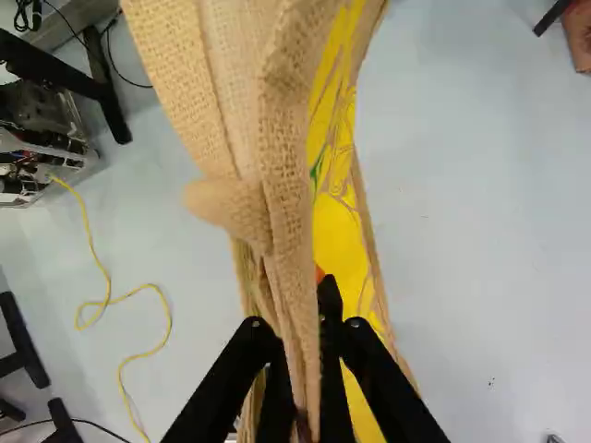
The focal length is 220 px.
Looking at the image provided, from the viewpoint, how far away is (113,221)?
3.486ft

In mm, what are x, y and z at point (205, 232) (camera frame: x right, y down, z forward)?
(-456, 0, 1019)

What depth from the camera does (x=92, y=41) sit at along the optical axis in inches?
37.46

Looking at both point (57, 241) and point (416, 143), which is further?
point (57, 241)

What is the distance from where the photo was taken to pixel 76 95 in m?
1.03

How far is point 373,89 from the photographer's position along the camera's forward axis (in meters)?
0.91

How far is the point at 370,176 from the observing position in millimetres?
941

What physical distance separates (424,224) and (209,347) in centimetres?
115.1

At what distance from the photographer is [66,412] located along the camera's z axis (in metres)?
1.19

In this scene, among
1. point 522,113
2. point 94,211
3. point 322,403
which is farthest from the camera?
point 94,211

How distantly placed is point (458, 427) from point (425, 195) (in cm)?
110.0

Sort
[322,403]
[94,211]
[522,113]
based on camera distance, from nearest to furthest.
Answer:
[322,403] → [522,113] → [94,211]

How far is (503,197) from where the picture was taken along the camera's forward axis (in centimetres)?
90.5

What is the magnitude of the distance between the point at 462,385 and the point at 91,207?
1.96 meters

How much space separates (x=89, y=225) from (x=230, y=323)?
2.837 feet

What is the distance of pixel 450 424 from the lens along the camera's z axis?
1005 millimetres

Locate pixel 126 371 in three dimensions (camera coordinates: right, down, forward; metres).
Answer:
(-0.930, 0.728, 1.126)

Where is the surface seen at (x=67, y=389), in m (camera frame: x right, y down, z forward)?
(-1.333, 0.885, 1.175)

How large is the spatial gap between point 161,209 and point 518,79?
1650mm

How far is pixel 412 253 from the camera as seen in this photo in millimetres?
955

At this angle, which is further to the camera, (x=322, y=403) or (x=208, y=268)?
(x=208, y=268)

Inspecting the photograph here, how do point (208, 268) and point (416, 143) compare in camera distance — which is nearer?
point (416, 143)

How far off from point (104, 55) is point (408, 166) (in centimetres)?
150.8
